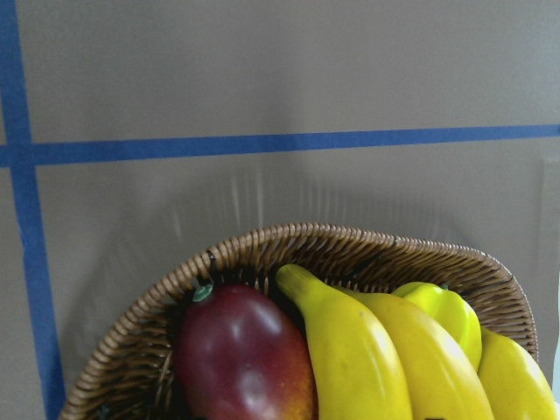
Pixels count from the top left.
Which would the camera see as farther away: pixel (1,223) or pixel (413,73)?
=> Pixel (413,73)
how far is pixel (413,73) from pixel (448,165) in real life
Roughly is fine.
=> About 7 cm
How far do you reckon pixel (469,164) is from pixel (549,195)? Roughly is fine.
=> About 10 cm
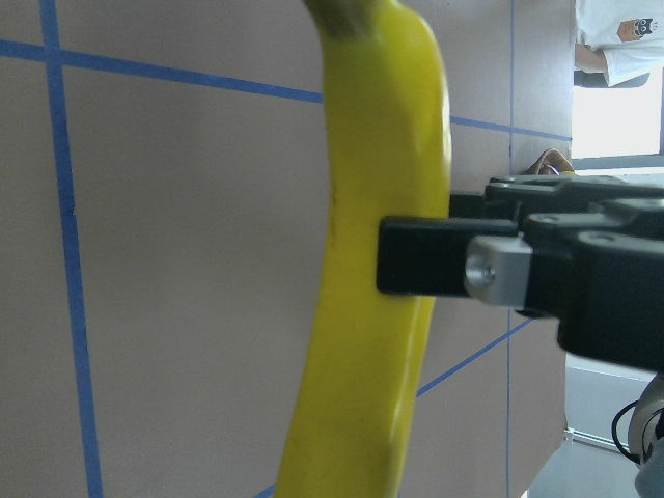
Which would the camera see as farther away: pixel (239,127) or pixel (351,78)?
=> Pixel (239,127)
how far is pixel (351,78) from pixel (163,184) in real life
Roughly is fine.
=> About 30 cm
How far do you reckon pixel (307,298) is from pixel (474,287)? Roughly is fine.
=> About 41 cm
